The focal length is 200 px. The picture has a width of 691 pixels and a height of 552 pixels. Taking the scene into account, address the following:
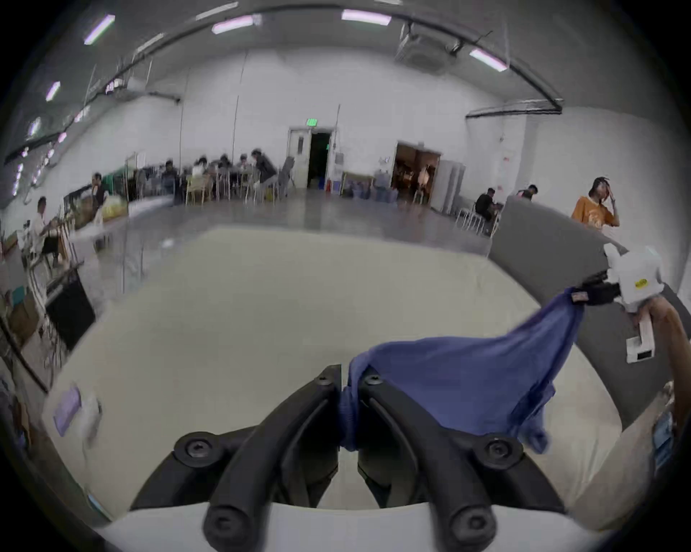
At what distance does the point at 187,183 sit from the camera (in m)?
3.56

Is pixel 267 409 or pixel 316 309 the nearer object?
pixel 267 409

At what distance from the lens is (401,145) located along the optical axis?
5.81 metres

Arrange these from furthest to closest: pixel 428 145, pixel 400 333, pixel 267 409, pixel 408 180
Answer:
pixel 408 180 → pixel 428 145 → pixel 400 333 → pixel 267 409

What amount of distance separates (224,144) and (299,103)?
285.6 cm

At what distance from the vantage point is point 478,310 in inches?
27.66

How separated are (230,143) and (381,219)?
5.77 m

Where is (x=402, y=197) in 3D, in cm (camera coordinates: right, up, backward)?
(210.2, 290.6, -701.8)

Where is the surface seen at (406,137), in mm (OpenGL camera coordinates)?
(1974, 4535, -5497)

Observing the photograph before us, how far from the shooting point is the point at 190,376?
0.34 meters

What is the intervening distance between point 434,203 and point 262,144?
609.3 centimetres

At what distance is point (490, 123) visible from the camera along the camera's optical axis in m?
4.90

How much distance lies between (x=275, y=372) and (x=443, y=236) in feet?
13.44

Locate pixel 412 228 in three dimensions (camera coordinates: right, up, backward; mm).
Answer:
(1326, 964, -3887)

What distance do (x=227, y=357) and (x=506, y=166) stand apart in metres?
8.85

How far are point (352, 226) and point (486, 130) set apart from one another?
23.154 feet

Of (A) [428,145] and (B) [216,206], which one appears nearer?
(B) [216,206]

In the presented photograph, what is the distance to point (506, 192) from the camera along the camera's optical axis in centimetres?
546.0

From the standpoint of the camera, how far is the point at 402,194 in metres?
6.99

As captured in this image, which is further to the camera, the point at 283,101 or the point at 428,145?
the point at 428,145

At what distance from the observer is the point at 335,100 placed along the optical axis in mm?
4812

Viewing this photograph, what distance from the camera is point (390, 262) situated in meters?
0.98

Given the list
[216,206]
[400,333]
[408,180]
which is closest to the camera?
[400,333]
